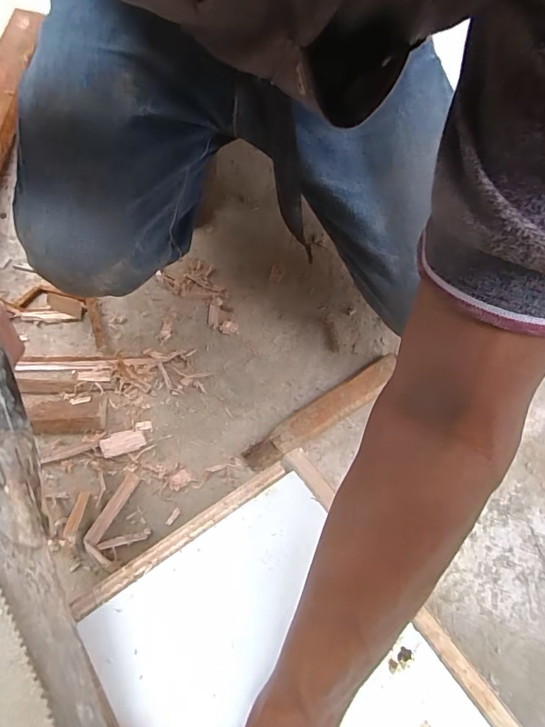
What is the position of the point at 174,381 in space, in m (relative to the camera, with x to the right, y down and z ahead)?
(-0.124, 0.022, 0.561)

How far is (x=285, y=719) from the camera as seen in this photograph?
0.267 m

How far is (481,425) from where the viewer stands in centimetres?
20.7

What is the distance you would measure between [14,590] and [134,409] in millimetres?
260

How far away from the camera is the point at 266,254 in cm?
64.2

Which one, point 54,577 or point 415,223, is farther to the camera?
point 415,223

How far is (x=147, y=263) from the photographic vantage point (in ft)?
1.250

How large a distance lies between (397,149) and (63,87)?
279 mm

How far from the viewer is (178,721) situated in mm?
310

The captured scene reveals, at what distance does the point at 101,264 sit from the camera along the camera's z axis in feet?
1.150

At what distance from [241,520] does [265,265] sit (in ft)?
1.215

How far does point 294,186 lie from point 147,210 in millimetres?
138

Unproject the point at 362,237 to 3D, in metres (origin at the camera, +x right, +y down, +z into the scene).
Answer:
(0.086, -0.120, 0.423)

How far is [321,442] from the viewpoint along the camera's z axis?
55.0cm

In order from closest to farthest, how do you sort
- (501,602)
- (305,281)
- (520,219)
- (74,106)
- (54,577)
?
(520,219)
(54,577)
(74,106)
(501,602)
(305,281)

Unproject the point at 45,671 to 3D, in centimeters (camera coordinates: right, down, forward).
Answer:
(-15.0, 20.3, 29.3)

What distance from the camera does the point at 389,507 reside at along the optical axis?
9.14 inches

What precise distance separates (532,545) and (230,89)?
0.572 metres

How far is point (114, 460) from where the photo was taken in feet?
1.711

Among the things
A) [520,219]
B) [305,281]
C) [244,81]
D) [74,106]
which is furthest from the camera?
[305,281]

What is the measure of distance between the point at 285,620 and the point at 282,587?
2.3 centimetres

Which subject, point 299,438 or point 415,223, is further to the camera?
point 299,438

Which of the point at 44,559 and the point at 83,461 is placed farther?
the point at 83,461
